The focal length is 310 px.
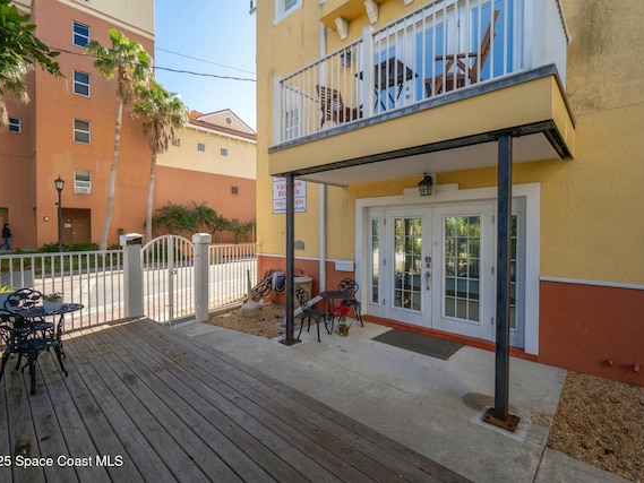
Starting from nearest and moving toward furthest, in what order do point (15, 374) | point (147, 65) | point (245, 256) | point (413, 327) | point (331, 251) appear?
1. point (15, 374)
2. point (413, 327)
3. point (331, 251)
4. point (245, 256)
5. point (147, 65)

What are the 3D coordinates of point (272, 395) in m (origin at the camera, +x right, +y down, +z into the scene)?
(-0.47, 1.47, 2.96)

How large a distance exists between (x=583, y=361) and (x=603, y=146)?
254cm

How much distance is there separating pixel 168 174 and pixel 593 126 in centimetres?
1887

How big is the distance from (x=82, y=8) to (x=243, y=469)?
70.2 ft

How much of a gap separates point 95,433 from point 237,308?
14.1ft

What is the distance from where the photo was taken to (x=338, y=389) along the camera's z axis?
10.8 ft

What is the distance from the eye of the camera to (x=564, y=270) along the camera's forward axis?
12.1ft

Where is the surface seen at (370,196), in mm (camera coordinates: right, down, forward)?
(896, -827, 5551)

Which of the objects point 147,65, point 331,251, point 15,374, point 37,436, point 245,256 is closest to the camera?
point 37,436

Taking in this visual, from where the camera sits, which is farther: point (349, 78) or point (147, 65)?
point (147, 65)

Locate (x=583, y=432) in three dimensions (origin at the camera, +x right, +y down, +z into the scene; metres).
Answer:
(2.23, 1.63, 2.54)

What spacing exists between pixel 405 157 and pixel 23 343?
4471 millimetres

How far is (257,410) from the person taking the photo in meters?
2.71

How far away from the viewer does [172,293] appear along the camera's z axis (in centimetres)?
583

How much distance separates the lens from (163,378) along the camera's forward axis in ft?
10.8

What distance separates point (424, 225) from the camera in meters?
5.00

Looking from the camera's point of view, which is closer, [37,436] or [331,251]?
[37,436]

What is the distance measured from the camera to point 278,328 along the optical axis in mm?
5419

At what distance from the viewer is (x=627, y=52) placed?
3328 millimetres

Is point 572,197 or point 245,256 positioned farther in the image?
point 245,256

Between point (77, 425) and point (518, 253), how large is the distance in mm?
5111

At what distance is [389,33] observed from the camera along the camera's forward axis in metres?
3.52
